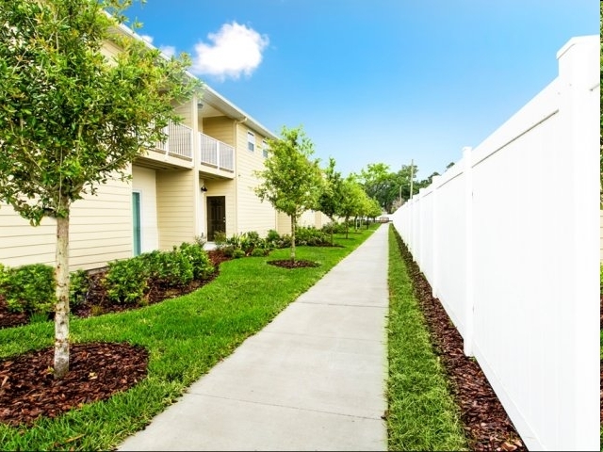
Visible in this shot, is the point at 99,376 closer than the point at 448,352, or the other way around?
the point at 99,376

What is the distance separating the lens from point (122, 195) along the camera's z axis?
10055mm

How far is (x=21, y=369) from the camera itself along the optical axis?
3508mm

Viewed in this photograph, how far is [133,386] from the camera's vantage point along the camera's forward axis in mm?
3150

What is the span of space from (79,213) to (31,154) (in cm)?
627

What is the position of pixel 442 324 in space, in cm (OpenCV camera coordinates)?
(198, 139, 509)

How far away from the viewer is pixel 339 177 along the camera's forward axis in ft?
63.8

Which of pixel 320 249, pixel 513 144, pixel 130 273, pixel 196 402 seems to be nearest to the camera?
pixel 513 144

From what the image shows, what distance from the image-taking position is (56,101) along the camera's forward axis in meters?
2.92

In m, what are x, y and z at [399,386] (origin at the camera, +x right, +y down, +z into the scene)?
(0.86, 1.41, 3.18)

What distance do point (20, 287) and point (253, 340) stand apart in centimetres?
376

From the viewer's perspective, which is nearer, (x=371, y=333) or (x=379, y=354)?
(x=379, y=354)

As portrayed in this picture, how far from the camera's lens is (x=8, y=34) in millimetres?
3188

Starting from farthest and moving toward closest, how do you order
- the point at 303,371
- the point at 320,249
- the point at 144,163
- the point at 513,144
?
the point at 320,249, the point at 144,163, the point at 303,371, the point at 513,144

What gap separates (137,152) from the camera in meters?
3.71

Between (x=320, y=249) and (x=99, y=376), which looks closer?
(x=99, y=376)

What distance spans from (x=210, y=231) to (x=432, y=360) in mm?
14302

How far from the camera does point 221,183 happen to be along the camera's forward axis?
16.4 m

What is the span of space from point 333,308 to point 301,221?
22.1 metres

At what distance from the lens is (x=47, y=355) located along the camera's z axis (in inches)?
152

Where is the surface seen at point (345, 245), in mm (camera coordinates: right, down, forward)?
(2208, 974, 18219)

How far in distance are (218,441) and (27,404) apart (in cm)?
172

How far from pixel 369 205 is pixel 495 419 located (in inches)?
1569
